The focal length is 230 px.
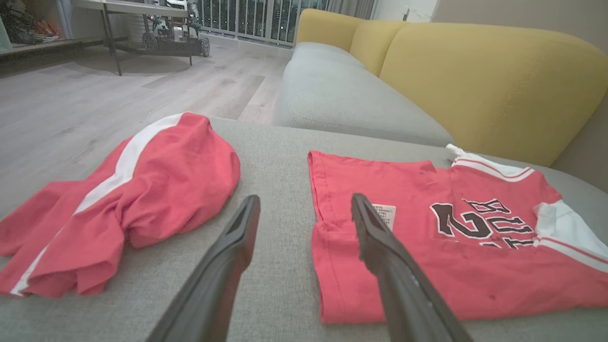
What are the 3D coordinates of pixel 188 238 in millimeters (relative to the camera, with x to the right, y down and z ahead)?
(-107, 53, 214)

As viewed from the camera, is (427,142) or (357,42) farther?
(357,42)

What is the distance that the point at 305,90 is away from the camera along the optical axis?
0.790 m

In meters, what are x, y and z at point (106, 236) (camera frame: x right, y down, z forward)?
(-0.149, 0.042, 0.169)

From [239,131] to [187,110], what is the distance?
1150 mm

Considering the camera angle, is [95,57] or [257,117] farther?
[95,57]

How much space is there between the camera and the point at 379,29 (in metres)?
1.757

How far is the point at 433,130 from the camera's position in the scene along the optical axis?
2.365 feet

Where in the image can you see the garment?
(427, 266)

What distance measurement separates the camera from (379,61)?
1.638 metres

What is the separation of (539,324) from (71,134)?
149.6 centimetres

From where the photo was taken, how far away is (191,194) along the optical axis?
0.212 meters

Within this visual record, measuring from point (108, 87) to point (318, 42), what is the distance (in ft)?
6.857

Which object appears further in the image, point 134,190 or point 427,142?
point 427,142

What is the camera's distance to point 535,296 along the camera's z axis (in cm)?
20.7

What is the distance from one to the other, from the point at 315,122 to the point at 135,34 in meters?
3.247

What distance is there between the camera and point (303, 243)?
0.752ft

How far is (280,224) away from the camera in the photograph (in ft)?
0.799
